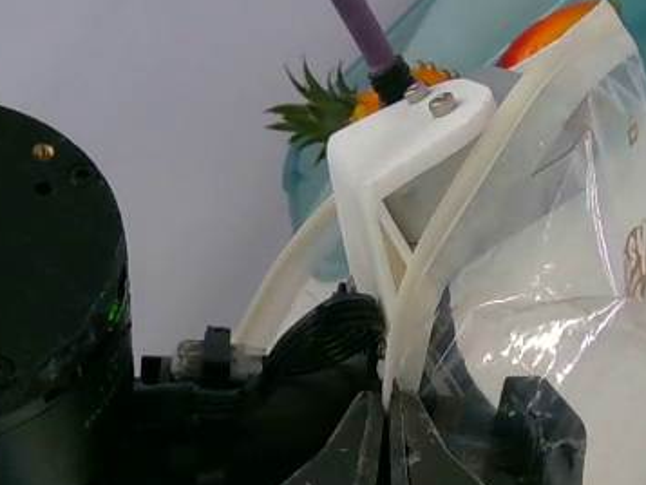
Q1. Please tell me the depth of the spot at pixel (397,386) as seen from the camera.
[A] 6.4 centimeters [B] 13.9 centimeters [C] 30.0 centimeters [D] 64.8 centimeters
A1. [B]

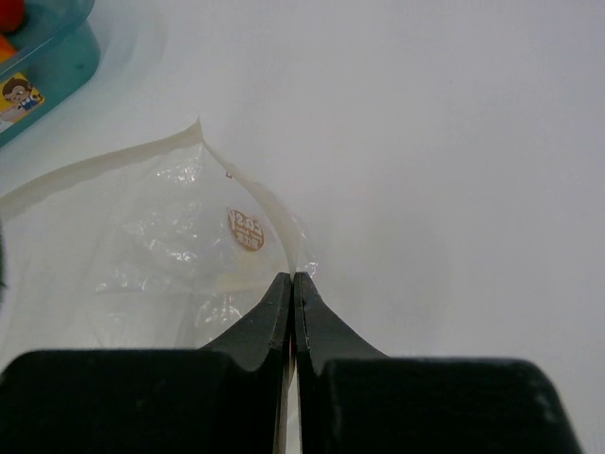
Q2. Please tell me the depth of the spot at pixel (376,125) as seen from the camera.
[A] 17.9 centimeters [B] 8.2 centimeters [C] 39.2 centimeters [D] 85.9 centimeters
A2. [C]

